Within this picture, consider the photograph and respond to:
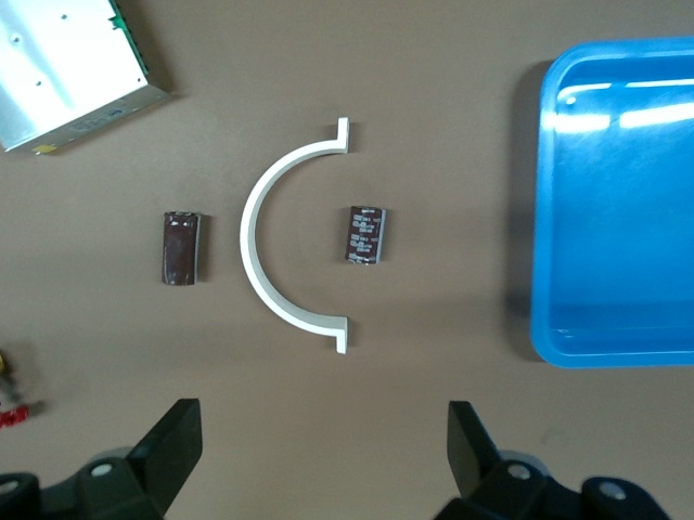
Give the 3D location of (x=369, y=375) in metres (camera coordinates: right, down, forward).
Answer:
(0.018, 0.106, 0.401)

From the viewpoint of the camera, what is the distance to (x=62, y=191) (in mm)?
375

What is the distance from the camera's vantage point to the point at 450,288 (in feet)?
1.261

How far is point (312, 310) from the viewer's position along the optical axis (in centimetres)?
39.0

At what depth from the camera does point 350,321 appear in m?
0.392

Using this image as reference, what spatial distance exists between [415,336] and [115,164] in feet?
1.024

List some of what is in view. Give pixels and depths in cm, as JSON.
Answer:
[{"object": "silver plate", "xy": [64, 61], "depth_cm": 31.8}, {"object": "dark brown cylinder", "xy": [180, 247], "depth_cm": 35.7}]

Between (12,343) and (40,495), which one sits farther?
(12,343)

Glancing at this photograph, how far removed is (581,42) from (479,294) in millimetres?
226

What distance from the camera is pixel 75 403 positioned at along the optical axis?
413 mm

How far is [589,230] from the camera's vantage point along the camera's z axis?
36.8 centimetres

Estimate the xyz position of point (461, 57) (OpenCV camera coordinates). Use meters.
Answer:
(0.092, -0.172, 0.347)

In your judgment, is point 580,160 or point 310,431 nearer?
point 580,160

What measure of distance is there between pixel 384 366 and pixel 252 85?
27.9cm

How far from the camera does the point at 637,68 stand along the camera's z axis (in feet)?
1.078

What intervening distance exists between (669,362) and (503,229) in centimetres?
18.4

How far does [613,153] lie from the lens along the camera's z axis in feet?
1.167

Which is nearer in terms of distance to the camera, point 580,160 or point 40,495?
point 40,495
